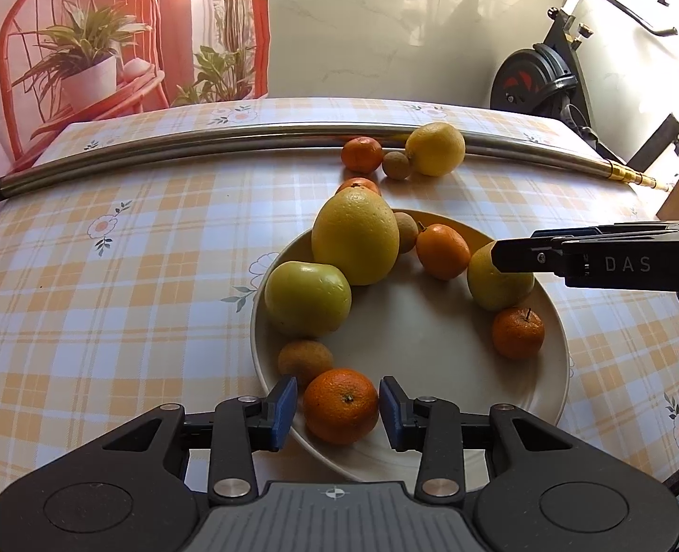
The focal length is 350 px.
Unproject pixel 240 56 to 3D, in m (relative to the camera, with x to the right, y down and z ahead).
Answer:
(-0.306, -0.696, 0.926)

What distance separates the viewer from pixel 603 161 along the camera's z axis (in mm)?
405

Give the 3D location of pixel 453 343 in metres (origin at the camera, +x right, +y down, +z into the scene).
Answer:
(0.073, 0.043, 0.217)

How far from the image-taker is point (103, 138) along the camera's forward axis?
38.5 cm

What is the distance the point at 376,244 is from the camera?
20.8cm

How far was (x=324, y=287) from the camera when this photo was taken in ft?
0.610

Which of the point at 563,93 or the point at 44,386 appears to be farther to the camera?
the point at 563,93

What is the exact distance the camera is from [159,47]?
63.5 centimetres

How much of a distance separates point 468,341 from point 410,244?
3.06 inches

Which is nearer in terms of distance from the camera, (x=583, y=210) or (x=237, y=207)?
(x=237, y=207)

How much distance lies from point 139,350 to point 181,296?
0.161 feet

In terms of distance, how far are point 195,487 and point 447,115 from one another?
0.532 metres

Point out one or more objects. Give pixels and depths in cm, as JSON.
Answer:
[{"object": "exercise bike", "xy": [546, 82], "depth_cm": 96.5}, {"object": "orange", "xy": [341, 405], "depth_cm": 14.4}, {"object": "green apple", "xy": [307, 297], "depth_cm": 18.2}, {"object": "long metal pipe", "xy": [154, 143], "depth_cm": 32.1}, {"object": "lemon", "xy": [435, 148], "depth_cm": 31.4}, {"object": "small brown fruit", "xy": [396, 164], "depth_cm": 32.3}]

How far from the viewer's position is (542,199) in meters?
0.349

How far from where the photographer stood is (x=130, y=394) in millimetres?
179

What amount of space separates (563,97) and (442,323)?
3.838 feet

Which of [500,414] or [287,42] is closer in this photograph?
[500,414]

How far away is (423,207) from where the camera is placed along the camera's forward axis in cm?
31.4
